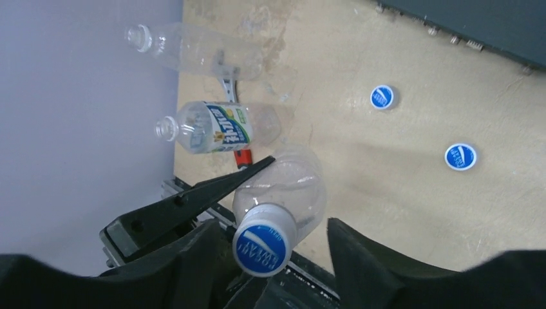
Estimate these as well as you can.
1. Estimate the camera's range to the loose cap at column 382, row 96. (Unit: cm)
~33.9 centimetres
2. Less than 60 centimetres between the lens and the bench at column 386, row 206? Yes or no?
Yes
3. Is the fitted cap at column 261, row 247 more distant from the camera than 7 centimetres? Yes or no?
Yes
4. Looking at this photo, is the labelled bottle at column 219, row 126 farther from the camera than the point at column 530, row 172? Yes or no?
Yes
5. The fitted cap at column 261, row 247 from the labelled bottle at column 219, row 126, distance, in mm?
~262 millimetres
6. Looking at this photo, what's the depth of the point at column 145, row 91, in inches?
~25.0 inches
